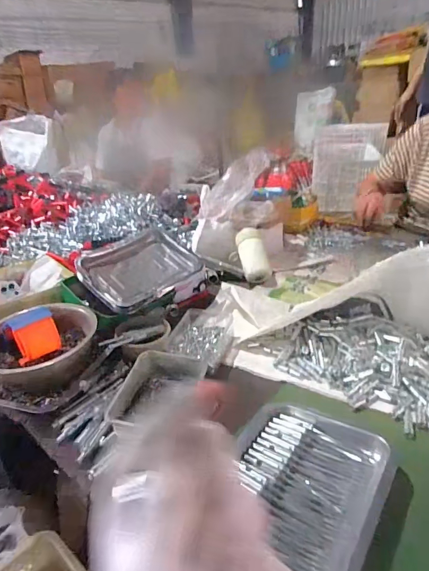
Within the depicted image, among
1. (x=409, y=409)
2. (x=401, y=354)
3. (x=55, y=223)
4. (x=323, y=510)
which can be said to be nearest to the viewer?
(x=323, y=510)

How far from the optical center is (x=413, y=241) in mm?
1272

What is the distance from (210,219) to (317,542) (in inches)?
33.90

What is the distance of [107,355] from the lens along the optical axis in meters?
0.777

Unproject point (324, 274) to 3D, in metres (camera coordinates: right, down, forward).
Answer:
(0.282, -0.025, 1.120)

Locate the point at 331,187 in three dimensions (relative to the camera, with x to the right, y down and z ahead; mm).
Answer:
(649, -556, 2475)

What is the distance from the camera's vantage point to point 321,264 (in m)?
1.160

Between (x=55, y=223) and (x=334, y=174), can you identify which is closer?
(x=55, y=223)

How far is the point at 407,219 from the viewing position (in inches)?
61.26

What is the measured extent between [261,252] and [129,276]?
34.5 centimetres

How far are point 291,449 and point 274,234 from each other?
766 millimetres

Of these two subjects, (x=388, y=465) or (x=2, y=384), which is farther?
(x=2, y=384)

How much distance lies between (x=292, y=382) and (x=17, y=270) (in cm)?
75.3

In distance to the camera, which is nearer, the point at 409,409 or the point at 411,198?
the point at 409,409

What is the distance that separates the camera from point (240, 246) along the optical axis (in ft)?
3.505

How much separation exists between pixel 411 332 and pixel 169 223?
0.827m

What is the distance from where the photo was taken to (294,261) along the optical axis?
1.169 metres

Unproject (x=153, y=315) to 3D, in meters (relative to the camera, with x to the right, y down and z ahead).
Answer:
(-0.149, 0.073, 0.930)

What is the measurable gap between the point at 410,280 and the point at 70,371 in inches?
24.48

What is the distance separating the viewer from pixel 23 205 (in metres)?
1.524

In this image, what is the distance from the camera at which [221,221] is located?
1152 millimetres

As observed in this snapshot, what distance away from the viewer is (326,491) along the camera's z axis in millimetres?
516

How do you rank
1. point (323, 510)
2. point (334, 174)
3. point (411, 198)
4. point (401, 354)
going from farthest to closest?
point (334, 174), point (411, 198), point (401, 354), point (323, 510)
